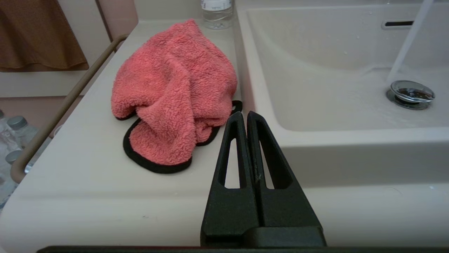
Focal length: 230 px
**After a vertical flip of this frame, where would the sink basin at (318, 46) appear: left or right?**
right

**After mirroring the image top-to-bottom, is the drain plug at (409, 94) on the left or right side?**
right

